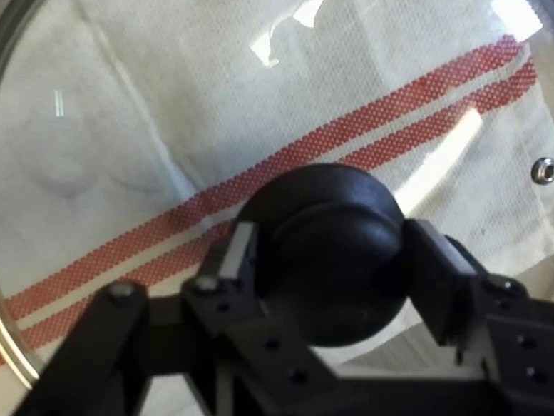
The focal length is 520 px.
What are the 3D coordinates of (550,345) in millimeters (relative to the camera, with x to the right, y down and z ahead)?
(52, 26, 105)

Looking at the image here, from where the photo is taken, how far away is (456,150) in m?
0.204

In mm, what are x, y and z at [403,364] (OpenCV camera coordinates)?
(53, 67, 231)

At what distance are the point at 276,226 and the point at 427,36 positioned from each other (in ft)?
0.297

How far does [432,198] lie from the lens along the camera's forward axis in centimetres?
20.8

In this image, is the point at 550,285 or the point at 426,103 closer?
the point at 426,103

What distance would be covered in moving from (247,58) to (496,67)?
9.1cm

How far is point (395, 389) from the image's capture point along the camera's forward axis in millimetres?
99

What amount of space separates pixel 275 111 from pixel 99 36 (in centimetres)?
6.6

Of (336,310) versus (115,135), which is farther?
(115,135)

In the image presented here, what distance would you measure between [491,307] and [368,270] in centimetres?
3.7

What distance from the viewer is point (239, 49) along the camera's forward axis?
180mm

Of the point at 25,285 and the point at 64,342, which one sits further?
the point at 25,285

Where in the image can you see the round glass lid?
(159,79)

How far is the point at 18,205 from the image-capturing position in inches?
7.29

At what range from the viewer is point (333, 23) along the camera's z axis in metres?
0.182

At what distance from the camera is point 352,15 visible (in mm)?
182

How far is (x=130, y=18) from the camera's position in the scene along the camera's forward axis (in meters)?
0.172
